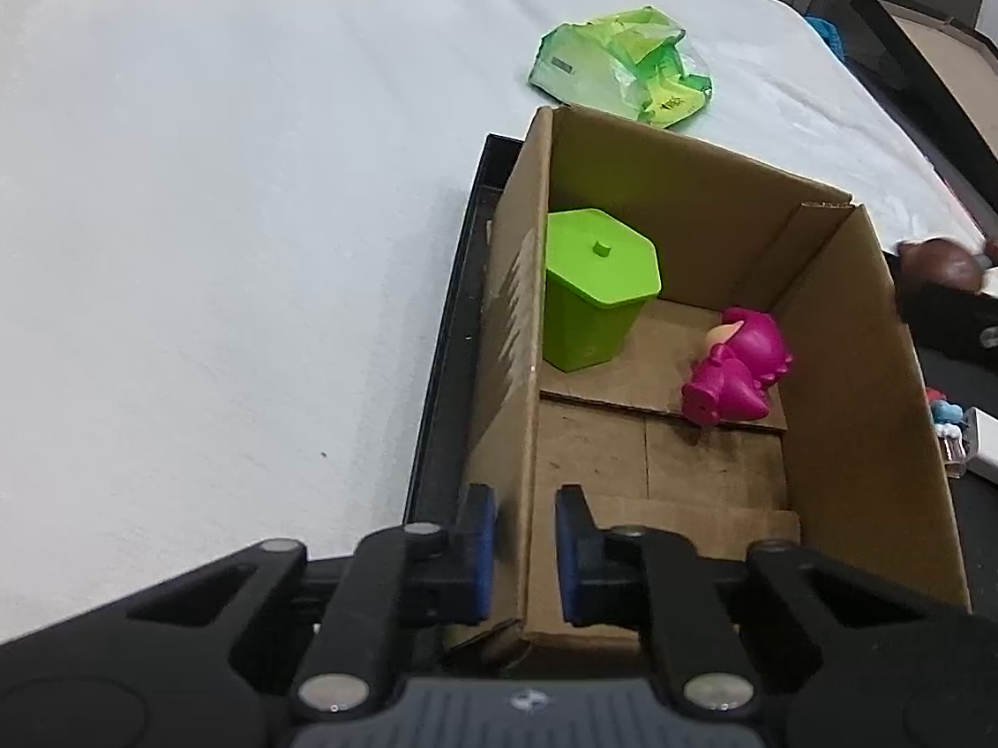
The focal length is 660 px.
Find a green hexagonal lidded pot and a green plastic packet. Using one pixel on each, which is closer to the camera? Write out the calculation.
Green hexagonal lidded pot: pixel (600, 294), depth: about 24.3 cm
Green plastic packet: pixel (622, 64), depth: about 39.3 cm
Depths: 24.3 < 39.3
Closer: green hexagonal lidded pot
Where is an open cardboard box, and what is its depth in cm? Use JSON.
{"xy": [842, 373], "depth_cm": 25.6}
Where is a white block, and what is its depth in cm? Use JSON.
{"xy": [992, 452], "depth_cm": 31.0}
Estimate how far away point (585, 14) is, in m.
0.52
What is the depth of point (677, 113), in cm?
44.0
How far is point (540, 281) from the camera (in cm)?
18.3
